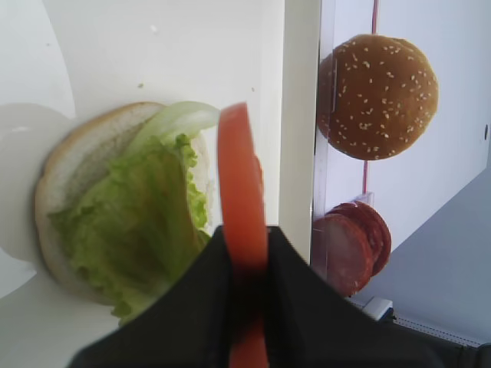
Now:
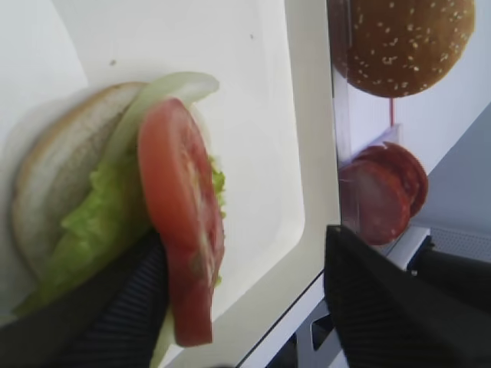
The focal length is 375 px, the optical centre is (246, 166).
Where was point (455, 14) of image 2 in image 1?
[421, 95]
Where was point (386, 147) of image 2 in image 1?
[356, 205]
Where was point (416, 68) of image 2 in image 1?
[386, 135]
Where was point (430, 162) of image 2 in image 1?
[396, 235]
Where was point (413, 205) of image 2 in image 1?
[377, 262]
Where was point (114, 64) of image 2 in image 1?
[141, 86]
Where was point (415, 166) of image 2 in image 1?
[381, 226]
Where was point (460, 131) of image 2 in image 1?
[426, 213]
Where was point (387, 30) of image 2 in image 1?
[365, 100]
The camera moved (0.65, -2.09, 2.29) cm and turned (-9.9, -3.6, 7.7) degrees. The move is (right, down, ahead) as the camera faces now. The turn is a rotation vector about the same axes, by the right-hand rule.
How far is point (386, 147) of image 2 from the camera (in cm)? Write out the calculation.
Same point in image 1: (356, 205)
Lens distortion: small
With the camera's turn undone = (356, 205) rotated by (9.9, 3.6, -7.7) degrees = (382, 123)
Disparity in y = 123 - 147 = -24 px
Pixels from centre = 123 - 166 = -43 px
Depth = (focal length * move down - pixels from centre * move ahead) / disparity = (375 * (-2.09) - (-43) * 2.29) / (-24) = (-783.75 - (-98.47)) / (-24) = -685.28 / (-24) = 28.6 cm
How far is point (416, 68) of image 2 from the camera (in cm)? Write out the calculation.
Same point in image 1: (386, 135)
Lens distortion: small
With the camera's turn undone = (386, 135) rotated by (9.9, 3.6, -7.7) degrees = (409, 45)
Disparity in y = 45 - 68 = -23 px
Pixels from centre = 45 - 166 = -121 px
Depth = (focal length * move down - pixels from centre * move ahead) / disparity = (375 * (-2.09) - (-121) * 2.29) / (-23) = (-783.75 - (-277.09)) / (-23) = -506.66 / (-23) = 22.0 cm
